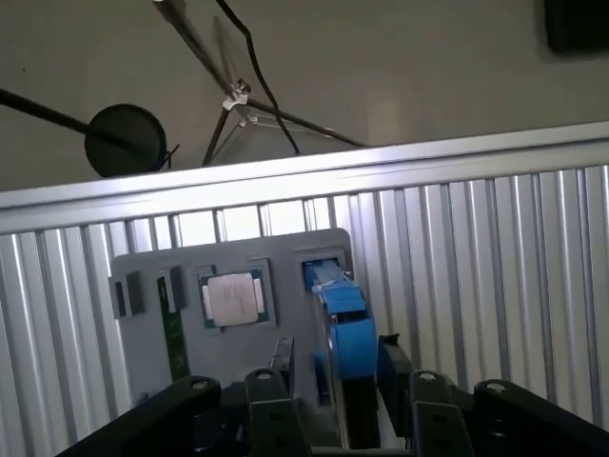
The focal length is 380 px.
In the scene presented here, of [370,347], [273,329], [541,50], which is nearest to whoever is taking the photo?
[370,347]

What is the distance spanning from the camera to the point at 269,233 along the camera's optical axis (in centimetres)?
32.8

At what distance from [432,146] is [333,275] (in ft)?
0.56

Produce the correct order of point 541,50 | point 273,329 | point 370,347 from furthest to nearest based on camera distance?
point 541,50, point 273,329, point 370,347

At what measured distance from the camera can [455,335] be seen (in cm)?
33.4

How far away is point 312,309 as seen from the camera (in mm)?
321

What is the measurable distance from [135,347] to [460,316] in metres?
0.29

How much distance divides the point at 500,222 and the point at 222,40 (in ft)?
3.45

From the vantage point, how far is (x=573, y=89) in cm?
112.6

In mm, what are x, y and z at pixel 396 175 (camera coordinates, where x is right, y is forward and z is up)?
(80, 327, 51)

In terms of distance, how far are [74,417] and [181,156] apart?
2.931 feet

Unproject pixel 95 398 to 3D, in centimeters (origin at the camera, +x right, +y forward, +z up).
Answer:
(-18.5, 33.1, -14.6)

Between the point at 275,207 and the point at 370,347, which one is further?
the point at 275,207

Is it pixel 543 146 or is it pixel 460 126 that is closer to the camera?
pixel 543 146

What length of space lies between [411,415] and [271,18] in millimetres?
1243

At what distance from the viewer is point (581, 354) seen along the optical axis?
0.34 m

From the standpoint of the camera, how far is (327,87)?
1.13m

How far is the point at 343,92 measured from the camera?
3.707 ft

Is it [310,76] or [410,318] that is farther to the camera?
[310,76]

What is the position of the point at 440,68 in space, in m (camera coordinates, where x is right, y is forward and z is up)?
(0.412, 1.132, 0.502)

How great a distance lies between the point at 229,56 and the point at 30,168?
0.69 m

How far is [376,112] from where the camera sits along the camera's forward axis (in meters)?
1.13

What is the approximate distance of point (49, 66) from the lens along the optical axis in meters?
1.11
